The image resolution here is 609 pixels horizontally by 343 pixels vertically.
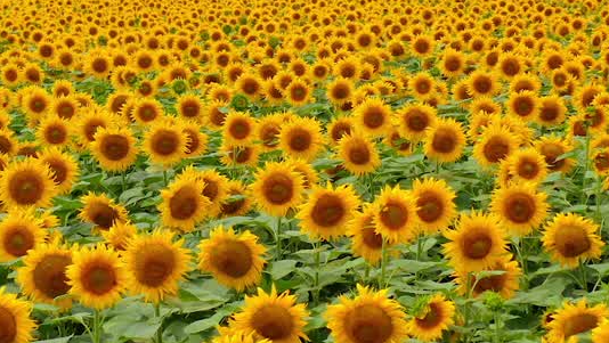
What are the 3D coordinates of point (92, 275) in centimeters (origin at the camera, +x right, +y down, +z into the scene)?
(-86, 42, 422)

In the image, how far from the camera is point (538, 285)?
5928mm

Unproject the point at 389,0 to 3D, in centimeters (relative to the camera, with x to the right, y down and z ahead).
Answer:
(176, -355, 2173)

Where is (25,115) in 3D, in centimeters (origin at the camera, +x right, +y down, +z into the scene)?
(-262, -52, 972)

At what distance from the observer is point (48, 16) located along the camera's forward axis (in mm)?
19618

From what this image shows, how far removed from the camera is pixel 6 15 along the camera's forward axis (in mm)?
21176

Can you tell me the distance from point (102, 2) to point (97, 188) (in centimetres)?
1543

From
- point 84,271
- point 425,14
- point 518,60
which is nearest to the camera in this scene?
point 84,271

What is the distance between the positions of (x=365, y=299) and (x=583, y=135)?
15.2ft

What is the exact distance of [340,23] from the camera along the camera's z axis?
16723mm

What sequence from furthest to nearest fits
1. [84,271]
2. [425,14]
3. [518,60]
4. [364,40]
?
[425,14], [364,40], [518,60], [84,271]

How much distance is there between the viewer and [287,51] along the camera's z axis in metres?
12.3

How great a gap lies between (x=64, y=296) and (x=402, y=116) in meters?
3.79

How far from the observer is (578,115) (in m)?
8.09

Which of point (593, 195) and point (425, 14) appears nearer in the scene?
point (593, 195)

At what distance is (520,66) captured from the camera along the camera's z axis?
980cm

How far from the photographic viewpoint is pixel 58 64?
13.1 metres

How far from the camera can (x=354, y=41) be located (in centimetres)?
1352

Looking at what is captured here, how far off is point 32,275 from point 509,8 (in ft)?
50.4

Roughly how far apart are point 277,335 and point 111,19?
46.8 ft

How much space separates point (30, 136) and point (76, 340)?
4.22 m

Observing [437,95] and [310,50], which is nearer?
[437,95]

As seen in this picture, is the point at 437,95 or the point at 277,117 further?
the point at 437,95
